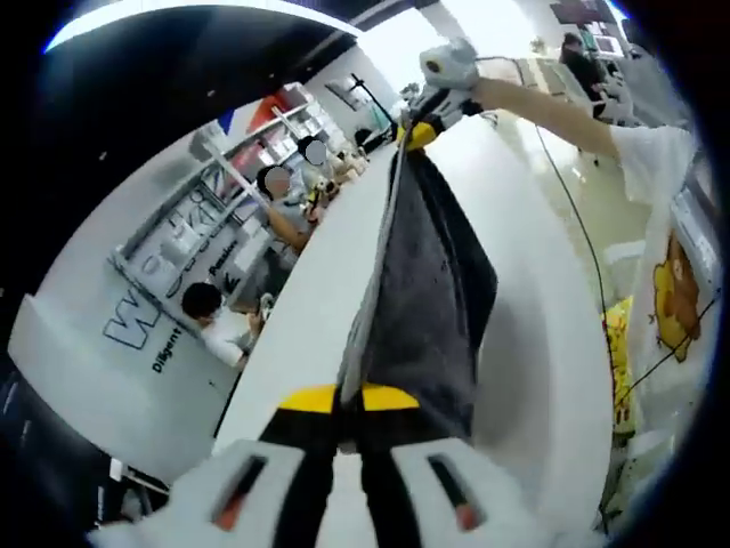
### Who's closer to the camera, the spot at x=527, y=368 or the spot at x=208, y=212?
The spot at x=527, y=368 is nearer the lens.

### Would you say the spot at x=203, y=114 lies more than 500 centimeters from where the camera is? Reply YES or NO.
NO.

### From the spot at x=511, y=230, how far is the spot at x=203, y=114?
Roughly 435 centimeters.

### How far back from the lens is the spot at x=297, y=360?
Somewhere near 76 centimeters.

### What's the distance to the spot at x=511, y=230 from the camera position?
I'd estimate 55 centimeters.

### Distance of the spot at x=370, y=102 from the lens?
The spot at x=370, y=102 sits about 193 centimeters away.

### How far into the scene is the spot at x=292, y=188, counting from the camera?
It's about 177 centimeters away.

